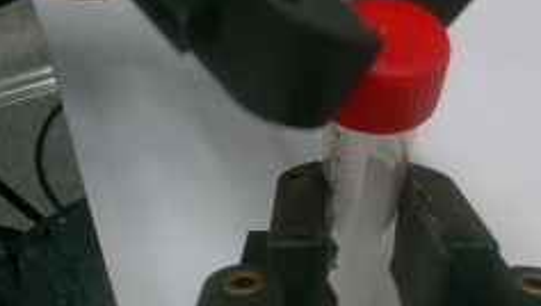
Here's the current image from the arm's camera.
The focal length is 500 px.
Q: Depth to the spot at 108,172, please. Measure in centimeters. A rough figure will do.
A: 24 cm
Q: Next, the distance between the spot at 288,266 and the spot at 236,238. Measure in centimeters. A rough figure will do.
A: 14 cm
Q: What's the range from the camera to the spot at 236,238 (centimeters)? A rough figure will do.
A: 21 cm
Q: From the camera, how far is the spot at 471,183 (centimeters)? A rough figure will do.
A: 22 cm
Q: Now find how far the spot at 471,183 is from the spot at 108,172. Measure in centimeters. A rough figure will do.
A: 17 cm
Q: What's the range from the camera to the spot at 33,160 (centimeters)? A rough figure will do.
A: 109 cm
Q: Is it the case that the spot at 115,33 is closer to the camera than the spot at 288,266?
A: no
